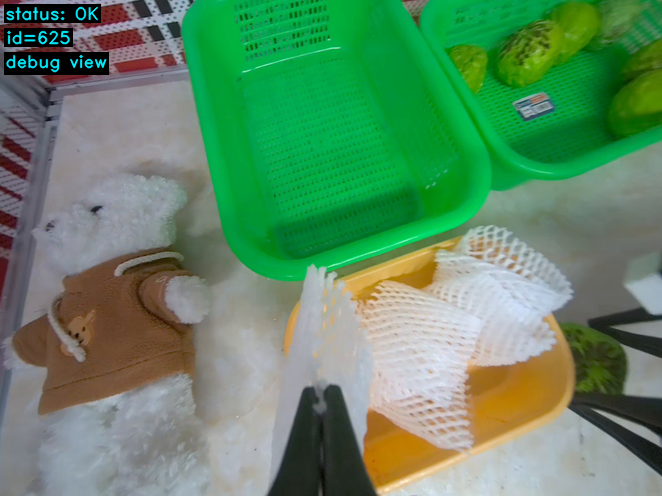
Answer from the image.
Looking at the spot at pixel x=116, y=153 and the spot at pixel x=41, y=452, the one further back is the spot at pixel x=116, y=153.
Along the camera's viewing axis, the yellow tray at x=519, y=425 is 24.5 cm out.
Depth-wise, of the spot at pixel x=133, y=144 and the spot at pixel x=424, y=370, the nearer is the spot at pixel x=424, y=370.
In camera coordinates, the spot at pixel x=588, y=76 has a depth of 43.1 cm.
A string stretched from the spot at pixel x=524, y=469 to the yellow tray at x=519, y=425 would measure 8.6 cm.
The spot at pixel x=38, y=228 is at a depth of 24.6 cm.
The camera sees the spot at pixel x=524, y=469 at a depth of 28.9 cm.
